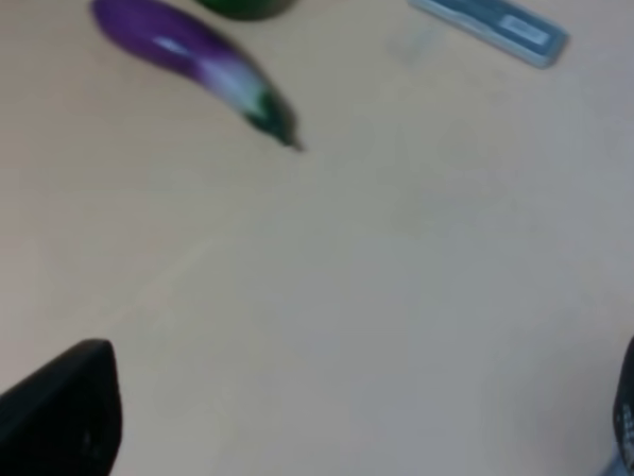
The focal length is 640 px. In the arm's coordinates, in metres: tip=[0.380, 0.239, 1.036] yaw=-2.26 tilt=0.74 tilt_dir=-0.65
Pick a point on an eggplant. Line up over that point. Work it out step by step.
Eggplant: at (192, 55)
Spot straight below the gripper: (367, 429)
Offset right in the picture ≈ -0.122 m
Offset up in the picture ≈ 0.260 m
Picture right, in the arm's axes = (cos(yaw), sin(yaw)) = (cos(-2.26), sin(-2.26)) = (-0.636, -0.772)
Picture up, in the arm's axes = (-sin(yaw), cos(yaw)) = (0.772, -0.636)
Move = offset right · picture right + offset up · picture up = -0.122 · (-0.636, -0.772) + 0.260 · (0.772, -0.636) = (0.278, -0.071) m
Target = tip + move = (0.380, 0.239) + (0.278, -0.071) = (0.658, 0.168) m
Distance to move = √(0.278² + (-0.071)²) = 0.287 m
Lined up to begin with (within 0.02 m)? 0.287 ≥ 0.02, so no
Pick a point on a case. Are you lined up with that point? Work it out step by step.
Case: at (487, 17)
Spot straight below the gripper: (367, 429)
Offset right in the picture ≈ 0.096 m
Offset up in the picture ≈ 0.291 m
Picture right, in the arm's axes = (cos(yaw), sin(yaw)) = (cos(-2.26), sin(-2.26)) = (-0.636, -0.772)
Picture up, in the arm's axes = (-sin(yaw), cos(yaw)) = (0.772, -0.636)
Move = offset right · picture right + offset up · picture up = 0.096 · (-0.636, -0.772) + 0.291 · (0.772, -0.636) = (0.164, -0.259) m
Target = tip + move = (0.380, 0.239) + (0.164, -0.259) = (0.544, -0.020) m
Distance to move = √(0.164² + (-0.259)²) = 0.307 m
Lined up (within 0.02 m)? 0.307 ≥ 0.02, so no
